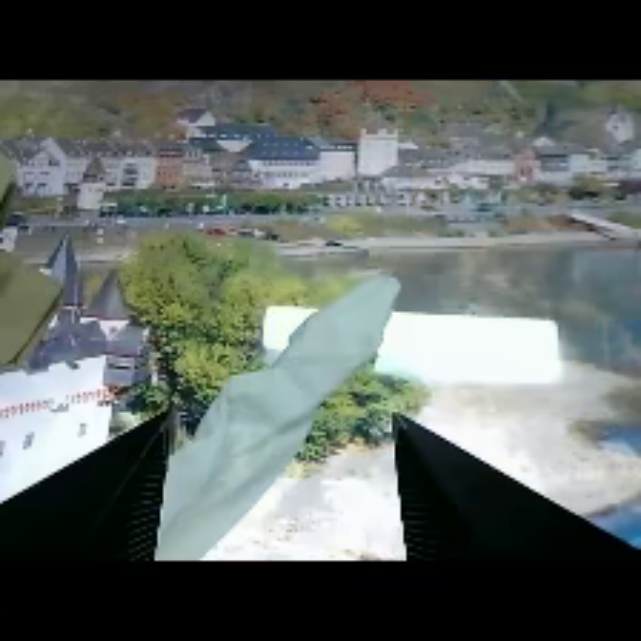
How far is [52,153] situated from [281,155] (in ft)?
0.756

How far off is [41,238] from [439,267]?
0.373m

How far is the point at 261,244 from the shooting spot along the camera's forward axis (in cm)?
60.6

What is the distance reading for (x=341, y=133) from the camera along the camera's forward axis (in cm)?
64.1

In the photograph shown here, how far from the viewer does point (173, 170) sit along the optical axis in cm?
64.3

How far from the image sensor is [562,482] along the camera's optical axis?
1.675 ft

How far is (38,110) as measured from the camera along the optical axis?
0.679m

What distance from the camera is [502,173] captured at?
2.020 ft

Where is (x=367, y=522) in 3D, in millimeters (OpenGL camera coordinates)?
(69, -128, -507)

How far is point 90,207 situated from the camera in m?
0.634

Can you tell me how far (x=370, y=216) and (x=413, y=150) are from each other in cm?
8.2

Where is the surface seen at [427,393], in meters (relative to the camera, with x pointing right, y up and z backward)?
(0.124, -0.031, -0.544)

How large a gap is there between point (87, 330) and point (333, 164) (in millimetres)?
280

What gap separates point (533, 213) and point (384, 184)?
13.8 cm

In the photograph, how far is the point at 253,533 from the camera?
509 mm

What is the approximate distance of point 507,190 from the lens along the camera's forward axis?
2.002 feet

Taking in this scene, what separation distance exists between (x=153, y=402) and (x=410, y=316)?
0.234m

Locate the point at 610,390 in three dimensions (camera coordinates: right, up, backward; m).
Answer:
(0.271, -0.028, -0.536)
